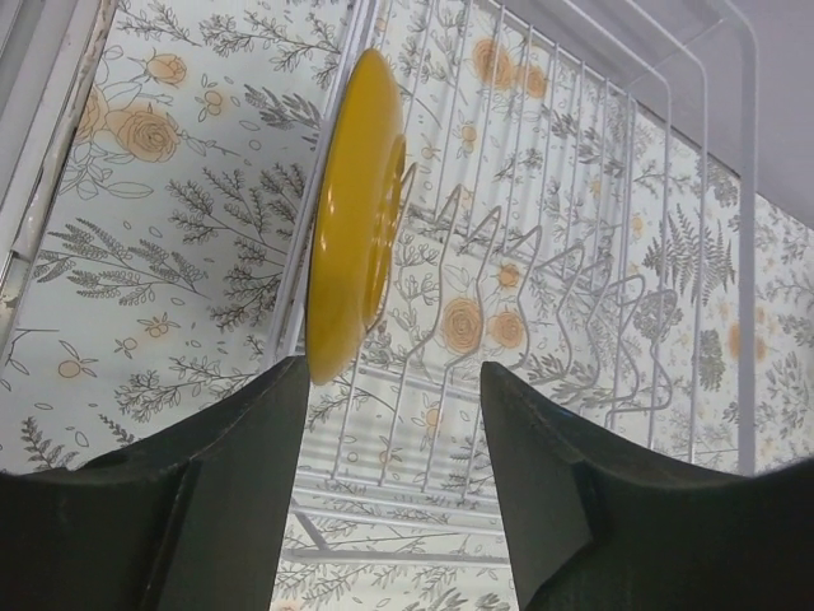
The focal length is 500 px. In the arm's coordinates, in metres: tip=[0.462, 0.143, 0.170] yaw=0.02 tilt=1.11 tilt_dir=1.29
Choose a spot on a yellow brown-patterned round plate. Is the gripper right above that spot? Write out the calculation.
Yellow brown-patterned round plate: at (360, 196)
Spot straight below the gripper: (326, 373)
Gap right in the picture ≈ -0.004 m
Gap up in the picture ≈ 0.059 m
Picture right, in the arm's axes = (cos(yaw), sin(yaw)) = (cos(0.02), sin(0.02)) = (1.000, 0.020)
Picture up, in the arm's axes = (-sin(yaw), cos(yaw)) = (-0.020, 1.000)
Move = gap right × picture right + gap up × picture up = -0.004 × (1.000, 0.020) + 0.059 × (-0.020, 1.000) = (-0.005, 0.059) m
Target = tip + move = (0.462, 0.143) + (-0.005, 0.059) = (0.457, 0.202) m
Distance to move = √((-0.005)² + 0.059²) = 0.059 m
Lined up (within 0.02 m)? 0.059 ≥ 0.02, so no
